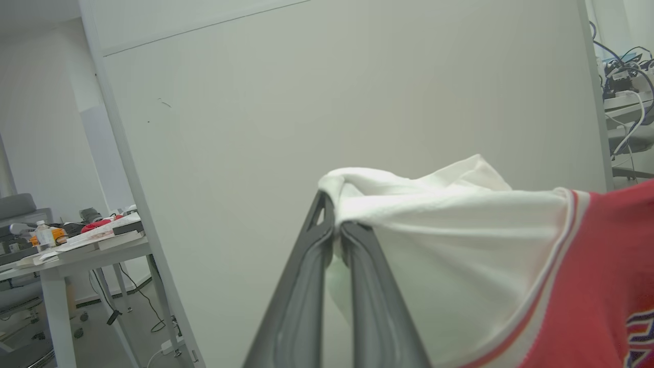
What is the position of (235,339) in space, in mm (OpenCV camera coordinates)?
(-233, 426, 636)

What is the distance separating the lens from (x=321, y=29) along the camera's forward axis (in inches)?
22.49

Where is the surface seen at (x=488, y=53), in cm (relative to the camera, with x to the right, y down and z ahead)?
(39.0, -29.1, 58.5)

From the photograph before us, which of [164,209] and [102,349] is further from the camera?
[102,349]

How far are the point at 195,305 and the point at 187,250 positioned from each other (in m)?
0.148

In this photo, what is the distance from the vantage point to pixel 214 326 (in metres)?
0.632

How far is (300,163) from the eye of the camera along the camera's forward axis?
59.7 cm

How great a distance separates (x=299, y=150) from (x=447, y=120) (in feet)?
1.186

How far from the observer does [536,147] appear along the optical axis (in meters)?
0.610

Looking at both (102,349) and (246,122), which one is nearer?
(246,122)

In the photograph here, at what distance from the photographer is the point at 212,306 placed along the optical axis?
2.055ft

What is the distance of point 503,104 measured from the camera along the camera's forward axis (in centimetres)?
59.8

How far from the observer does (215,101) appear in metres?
0.579

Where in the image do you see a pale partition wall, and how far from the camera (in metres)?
(307, 102), 0.584 metres

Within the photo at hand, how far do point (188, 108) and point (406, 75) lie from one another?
517mm

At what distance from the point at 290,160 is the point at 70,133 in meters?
2.976

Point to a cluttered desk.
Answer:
[77,240]

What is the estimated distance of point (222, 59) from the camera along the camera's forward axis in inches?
22.51

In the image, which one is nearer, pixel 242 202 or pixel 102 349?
pixel 242 202
